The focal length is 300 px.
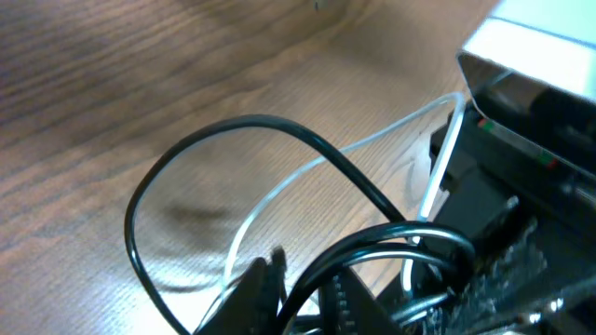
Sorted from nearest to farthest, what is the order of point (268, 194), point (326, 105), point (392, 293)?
point (392, 293), point (268, 194), point (326, 105)

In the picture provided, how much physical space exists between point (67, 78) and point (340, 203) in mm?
252

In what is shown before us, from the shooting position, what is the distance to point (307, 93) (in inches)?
12.20

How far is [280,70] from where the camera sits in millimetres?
295

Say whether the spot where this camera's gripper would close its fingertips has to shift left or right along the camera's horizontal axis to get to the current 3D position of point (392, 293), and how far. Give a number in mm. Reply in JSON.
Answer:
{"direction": "right", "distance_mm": 35}

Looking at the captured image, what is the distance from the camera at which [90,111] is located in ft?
0.685

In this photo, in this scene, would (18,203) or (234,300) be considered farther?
(18,203)

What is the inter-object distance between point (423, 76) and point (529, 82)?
39.0 cm

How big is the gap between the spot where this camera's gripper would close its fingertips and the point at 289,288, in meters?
0.200

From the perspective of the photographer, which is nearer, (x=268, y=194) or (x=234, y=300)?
(x=234, y=300)

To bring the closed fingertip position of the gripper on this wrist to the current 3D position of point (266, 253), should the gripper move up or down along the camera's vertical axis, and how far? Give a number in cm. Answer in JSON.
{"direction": "down", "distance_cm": 4.3}

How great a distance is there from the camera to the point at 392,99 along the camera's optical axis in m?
0.379

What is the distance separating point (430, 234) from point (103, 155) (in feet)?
0.704

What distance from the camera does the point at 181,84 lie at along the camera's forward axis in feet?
0.797

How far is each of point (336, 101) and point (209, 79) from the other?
0.450ft

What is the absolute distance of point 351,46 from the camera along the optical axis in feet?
1.144

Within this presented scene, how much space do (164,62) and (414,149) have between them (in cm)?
30.7

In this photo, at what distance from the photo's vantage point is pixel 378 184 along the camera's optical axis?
35.3 cm

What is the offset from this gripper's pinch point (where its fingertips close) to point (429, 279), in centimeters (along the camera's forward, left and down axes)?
(1.0, -4.6, 0.6)

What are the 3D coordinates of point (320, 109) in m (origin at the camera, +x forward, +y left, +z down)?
(0.317, -0.022, -0.061)

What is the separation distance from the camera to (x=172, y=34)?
243 millimetres

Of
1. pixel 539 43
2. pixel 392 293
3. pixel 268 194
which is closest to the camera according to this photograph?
pixel 539 43

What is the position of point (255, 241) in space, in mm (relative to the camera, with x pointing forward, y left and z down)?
(266, 39, 65)

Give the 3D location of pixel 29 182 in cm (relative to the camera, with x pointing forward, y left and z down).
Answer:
(18.8, 17.0, 0.9)

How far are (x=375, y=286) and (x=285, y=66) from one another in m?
0.256

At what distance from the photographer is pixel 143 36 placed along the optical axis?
0.757 ft

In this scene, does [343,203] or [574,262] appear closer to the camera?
[574,262]
